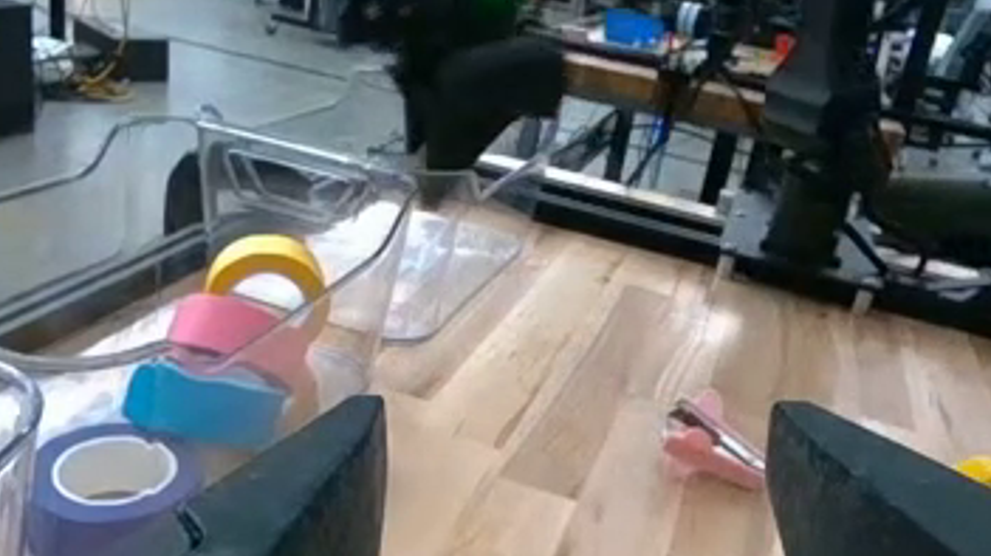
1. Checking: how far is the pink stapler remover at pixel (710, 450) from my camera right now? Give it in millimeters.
Roughly 455 millimeters from the viewpoint.
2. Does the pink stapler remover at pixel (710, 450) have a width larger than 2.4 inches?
no
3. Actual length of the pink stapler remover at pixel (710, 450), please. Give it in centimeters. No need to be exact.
Probably 5 centimeters.
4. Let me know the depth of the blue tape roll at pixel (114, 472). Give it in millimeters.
Maybe 335 millimeters.
